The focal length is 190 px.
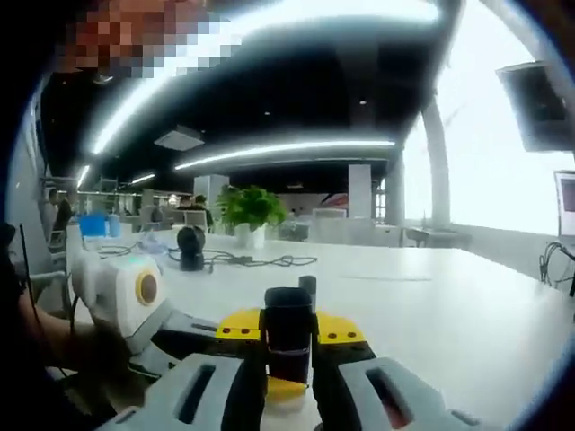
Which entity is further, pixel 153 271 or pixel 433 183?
pixel 433 183

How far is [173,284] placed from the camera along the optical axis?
386 millimetres

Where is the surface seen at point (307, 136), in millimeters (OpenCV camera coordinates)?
(242, -1769, 3671)

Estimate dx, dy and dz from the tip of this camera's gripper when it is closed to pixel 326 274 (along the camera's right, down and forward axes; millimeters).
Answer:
(83, 107, 444)

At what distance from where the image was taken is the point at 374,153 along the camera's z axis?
430.0 centimetres

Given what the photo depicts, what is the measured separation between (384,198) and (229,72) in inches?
185.10

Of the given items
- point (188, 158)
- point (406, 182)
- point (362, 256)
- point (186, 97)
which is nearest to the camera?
point (362, 256)

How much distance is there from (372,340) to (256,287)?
0.985 feet

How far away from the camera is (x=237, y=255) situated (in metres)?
0.77

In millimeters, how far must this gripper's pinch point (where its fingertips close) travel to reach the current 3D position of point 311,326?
30

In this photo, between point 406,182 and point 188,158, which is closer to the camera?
point 406,182

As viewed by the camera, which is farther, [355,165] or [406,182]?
[355,165]

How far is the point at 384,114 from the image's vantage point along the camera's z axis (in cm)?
268.0

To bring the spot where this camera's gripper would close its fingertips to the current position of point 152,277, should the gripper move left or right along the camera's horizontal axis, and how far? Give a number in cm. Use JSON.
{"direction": "left", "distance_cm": 12.9}

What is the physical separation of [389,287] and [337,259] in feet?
1.20

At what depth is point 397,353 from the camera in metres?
0.18

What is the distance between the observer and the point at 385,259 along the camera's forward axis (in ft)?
2.52

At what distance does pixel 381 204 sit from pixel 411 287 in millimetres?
4936

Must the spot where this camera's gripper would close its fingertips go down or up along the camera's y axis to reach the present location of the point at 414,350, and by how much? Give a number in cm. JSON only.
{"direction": "down", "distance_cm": 12.2}

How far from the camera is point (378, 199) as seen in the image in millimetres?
4868

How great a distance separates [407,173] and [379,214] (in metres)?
1.73

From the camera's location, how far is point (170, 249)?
2.198 feet

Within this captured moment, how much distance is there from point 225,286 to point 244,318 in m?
0.38

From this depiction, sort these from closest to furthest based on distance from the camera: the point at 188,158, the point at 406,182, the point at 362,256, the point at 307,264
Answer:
the point at 307,264
the point at 362,256
the point at 406,182
the point at 188,158

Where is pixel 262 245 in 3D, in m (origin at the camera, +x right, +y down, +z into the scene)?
(-0.175, 0.123, 0.987)

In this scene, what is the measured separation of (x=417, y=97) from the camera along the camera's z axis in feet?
6.64

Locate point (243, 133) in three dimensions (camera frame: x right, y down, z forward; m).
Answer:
(-1.070, -1.794, 3.444)
